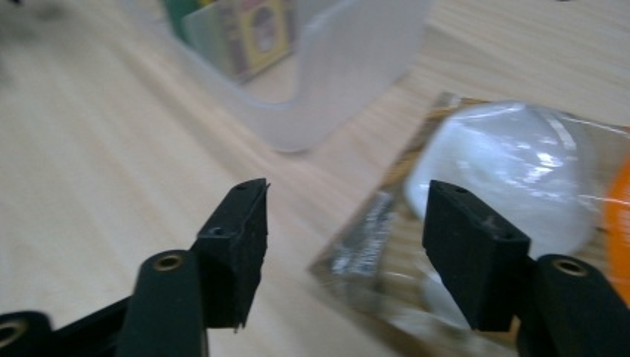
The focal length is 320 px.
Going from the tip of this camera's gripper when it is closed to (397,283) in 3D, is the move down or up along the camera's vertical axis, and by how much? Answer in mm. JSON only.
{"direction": "down", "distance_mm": 40}

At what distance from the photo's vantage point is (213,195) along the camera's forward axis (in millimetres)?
193

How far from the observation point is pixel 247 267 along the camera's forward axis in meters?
0.076

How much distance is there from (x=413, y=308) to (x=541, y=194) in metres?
0.087

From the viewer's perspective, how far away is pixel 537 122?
173 mm

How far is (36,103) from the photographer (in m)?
0.243

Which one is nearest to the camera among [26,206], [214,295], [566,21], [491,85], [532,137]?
[214,295]

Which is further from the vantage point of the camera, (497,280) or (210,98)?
(210,98)

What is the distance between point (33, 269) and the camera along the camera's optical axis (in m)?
0.172

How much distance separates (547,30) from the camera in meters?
0.261

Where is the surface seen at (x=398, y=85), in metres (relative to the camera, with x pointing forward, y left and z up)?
(0.237, -0.062, 0.068)

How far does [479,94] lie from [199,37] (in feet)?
0.623

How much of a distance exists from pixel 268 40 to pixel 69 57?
181 millimetres

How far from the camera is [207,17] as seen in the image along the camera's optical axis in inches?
7.34

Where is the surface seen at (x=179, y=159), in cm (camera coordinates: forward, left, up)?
(20.8, 8.8, 1.2)

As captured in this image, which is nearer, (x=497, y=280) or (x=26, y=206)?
(x=497, y=280)

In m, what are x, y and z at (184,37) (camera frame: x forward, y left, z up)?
(0.207, 0.083, 0.090)

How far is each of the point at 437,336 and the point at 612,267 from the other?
3.30 inches

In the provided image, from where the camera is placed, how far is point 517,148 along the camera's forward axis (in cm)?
16.7

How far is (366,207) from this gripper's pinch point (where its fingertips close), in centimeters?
7.3

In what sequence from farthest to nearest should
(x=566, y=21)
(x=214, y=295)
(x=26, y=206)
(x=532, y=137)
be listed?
1. (x=566, y=21)
2. (x=26, y=206)
3. (x=532, y=137)
4. (x=214, y=295)

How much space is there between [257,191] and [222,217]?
0.016 meters

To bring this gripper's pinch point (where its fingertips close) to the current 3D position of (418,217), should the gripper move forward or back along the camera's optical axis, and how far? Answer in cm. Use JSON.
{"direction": "forward", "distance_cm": 3.9}

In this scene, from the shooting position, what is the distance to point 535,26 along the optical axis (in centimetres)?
26.5

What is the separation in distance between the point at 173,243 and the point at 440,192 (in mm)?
146

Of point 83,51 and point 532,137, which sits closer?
point 532,137

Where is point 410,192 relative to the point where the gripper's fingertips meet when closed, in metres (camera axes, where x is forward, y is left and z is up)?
(0.048, -0.039, 0.000)
